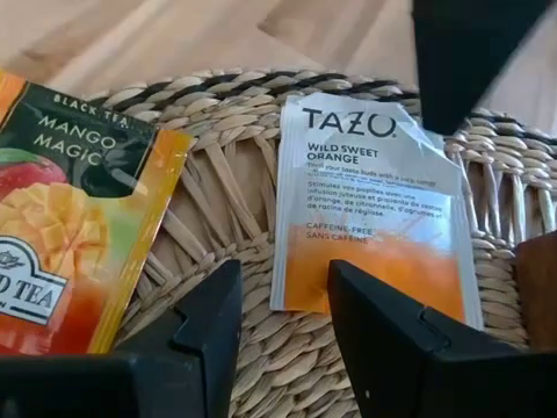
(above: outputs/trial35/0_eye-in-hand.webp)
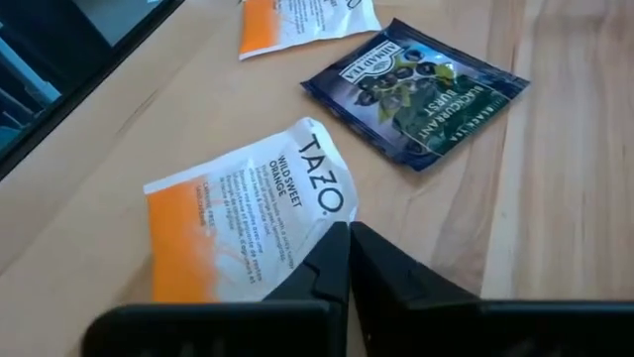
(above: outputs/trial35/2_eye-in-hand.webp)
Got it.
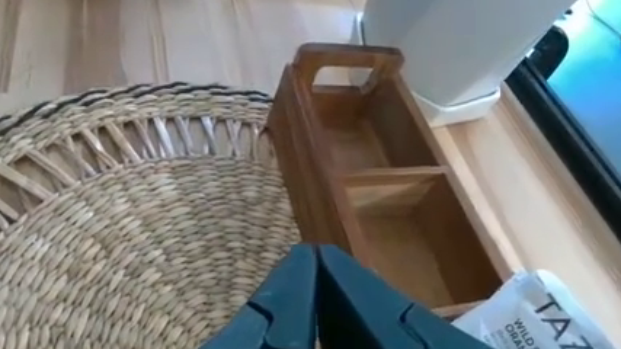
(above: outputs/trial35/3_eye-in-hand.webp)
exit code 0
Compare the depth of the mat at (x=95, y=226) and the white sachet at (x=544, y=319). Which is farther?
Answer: the mat
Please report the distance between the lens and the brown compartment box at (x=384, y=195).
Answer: 26.2 centimeters
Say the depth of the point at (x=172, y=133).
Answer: 28.5 centimeters
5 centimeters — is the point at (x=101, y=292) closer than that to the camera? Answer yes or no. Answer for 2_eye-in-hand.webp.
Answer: no
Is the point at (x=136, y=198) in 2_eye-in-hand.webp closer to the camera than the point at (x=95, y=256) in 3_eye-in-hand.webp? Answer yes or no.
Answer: yes
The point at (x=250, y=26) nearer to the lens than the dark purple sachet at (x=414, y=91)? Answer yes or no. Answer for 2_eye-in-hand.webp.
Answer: no
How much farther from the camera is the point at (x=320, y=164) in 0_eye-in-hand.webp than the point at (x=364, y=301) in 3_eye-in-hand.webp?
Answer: 4.4 centimeters
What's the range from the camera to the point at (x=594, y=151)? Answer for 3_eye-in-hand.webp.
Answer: 39.2 centimeters
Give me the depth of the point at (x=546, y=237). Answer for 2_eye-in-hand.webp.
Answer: 8.8 centimeters
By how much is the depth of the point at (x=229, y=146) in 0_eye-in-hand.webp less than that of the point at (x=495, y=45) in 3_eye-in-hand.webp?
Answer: 19.8 centimeters
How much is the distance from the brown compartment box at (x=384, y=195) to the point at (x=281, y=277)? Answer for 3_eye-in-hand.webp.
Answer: 18.1 centimeters
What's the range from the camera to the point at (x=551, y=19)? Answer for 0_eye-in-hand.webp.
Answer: 22.3 centimeters
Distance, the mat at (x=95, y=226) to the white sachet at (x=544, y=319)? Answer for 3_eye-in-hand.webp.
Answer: 20.2 centimeters
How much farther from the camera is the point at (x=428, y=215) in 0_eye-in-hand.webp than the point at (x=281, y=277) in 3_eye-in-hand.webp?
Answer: 3.6 centimeters
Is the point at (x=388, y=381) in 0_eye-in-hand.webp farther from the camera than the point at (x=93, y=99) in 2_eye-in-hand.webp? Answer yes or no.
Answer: no
